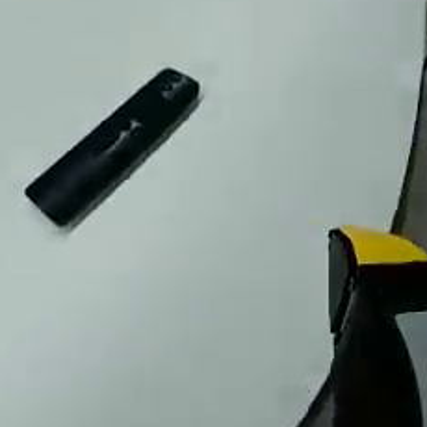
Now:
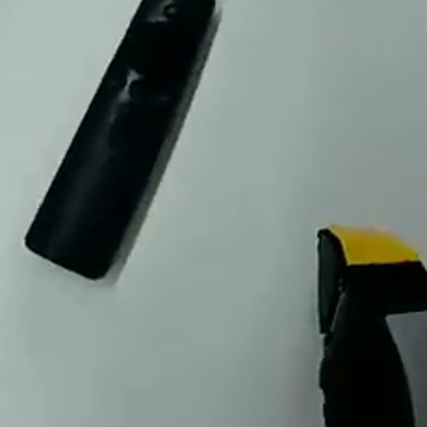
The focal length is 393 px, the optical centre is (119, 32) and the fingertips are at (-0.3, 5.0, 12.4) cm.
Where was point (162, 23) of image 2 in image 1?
[161, 95]
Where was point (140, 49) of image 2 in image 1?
[141, 108]
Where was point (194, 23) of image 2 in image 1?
[181, 100]
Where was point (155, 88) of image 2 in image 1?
[137, 129]
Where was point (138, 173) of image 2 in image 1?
[105, 178]
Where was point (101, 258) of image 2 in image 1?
[66, 216]
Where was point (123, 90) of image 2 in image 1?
[125, 130]
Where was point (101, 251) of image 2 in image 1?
[68, 212]
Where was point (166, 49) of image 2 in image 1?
[156, 112]
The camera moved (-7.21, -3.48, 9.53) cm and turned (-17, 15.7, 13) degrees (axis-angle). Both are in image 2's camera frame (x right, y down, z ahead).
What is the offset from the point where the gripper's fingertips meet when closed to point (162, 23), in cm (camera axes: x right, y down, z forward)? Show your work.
In image 1: (161, 95)
Lens distortion: small
With the camera's turn undone = (161, 95) rotated by (17, -15.7, -13) degrees = (52, -21)
Disparity in x = 52 - 162 = -110 px
Pixels from centre = 52 - 119 = -67 px
Depth = (focal length * move right - pixels from centre * move ahead) / disparity = (393 * (-7.21) - (-67) * 9.53) / (-110) = (-2833.53 - (-638.51)) / (-110) = -2195.02 / (-110) = 20.0 cm
Right of the camera = (x - centre x) * depth / focal length = (162 - 119) * 20.0 / 393 = 2.2 cm
Down from the camera = (y - centre y) * depth / focal length = (23 - 32) * 20.0 / 393 = -0.5 cm
Offset = (right, down, depth) - fingertips = (2.2, -0.5, 20.0) - (-0.3, 5.0, 12.4) = (2.5, -5.5, 7.6) cm
Is that point where the fingertips would close? no
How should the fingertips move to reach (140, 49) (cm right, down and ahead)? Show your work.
In image 1: (141, 108)
Lens distortion: small
With the camera's turn undone = (141, 108) rotated by (17, -15.7, -13) degrees = (36, -4)
Disparity in x = 36 - 140 = -104 px
Pixels from centre = 36 - 119 = -83 px
Depth = (focal length * move right - pixels from centre * move ahead) / disparity = (393 * (-7.21) - (-83) * 9.53) / (-104) = (-2833.53 - (-790.99)) / (-104) = -2042.54 / (-104) = 19.6 cm
Right of the camera = (x - centre x) * depth / focal length = (140 - 119) * 19.6 / 393 = 1.0 cm
Down from the camera = (y - centre y) * depth / focal length = (49 - 32) * 19.6 / 393 = 0.8 cm
Offset = (right, down, depth) - fingertips = (1.0, 0.8, 19.6) - (-0.3, 5.0, 12.4) = (1.3, -4.2, 7.2) cm
Is that point where the fingertips would close? no
